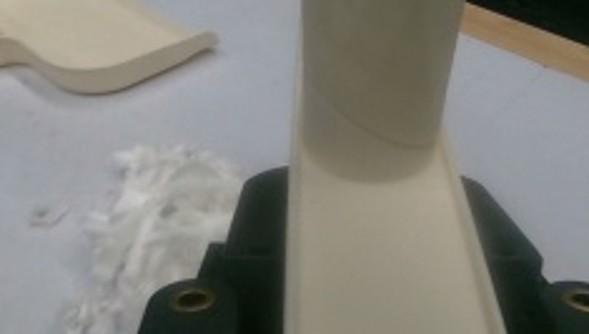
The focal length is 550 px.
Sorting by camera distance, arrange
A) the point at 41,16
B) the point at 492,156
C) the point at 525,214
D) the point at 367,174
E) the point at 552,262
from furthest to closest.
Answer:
the point at 41,16 → the point at 492,156 → the point at 525,214 → the point at 552,262 → the point at 367,174

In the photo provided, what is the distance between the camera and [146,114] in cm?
31.8

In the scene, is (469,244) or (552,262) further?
(552,262)

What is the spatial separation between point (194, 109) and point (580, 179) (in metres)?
0.22

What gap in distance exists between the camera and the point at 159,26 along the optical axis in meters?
0.40

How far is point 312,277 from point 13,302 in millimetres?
184

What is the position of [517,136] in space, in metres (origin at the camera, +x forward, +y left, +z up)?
(0.315, -0.131, 0.017)

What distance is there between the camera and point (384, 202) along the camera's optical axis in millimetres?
87

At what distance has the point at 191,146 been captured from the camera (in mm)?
297

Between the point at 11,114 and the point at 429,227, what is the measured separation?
29.3 cm

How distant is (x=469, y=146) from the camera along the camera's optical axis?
307 millimetres

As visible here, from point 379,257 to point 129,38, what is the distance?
13.46 inches

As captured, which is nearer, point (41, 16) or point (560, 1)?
point (41, 16)

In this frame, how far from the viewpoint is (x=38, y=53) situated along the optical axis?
1.065 ft

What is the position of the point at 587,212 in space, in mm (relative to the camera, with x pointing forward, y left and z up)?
(269, -149, -23)

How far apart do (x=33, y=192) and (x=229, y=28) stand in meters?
0.19

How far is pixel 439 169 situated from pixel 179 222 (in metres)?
0.17

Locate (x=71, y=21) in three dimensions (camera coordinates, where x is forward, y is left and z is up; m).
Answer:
(0.396, 0.157, 0.102)

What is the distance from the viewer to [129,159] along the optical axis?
277 millimetres

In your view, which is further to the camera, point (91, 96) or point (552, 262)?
point (91, 96)

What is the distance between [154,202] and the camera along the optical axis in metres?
0.26

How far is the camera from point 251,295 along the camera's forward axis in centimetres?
7.9

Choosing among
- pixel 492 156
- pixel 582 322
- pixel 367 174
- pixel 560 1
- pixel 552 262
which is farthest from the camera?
pixel 560 1
